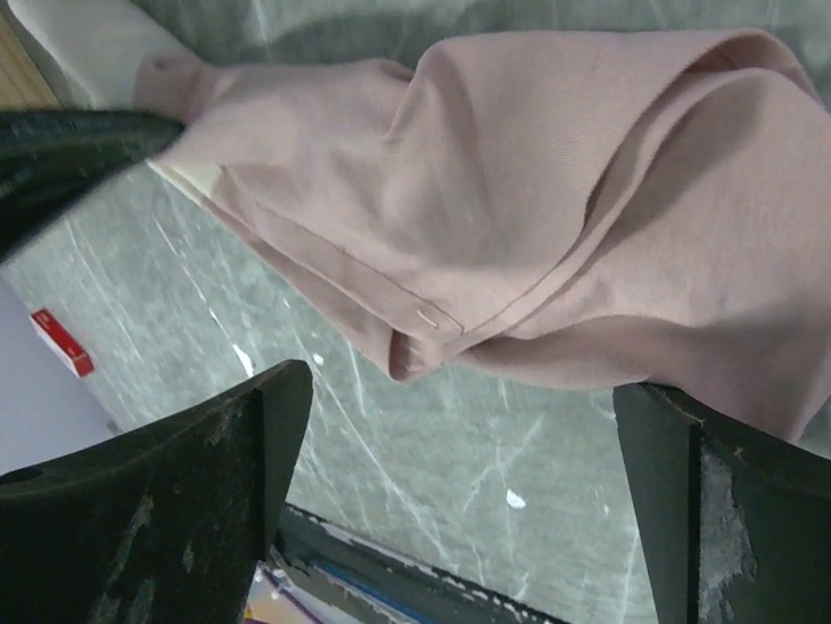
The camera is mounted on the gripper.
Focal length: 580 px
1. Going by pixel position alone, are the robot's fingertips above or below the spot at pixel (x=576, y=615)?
above
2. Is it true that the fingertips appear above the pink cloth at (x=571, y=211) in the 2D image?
no
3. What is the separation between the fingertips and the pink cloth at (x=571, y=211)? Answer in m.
~0.053 meters
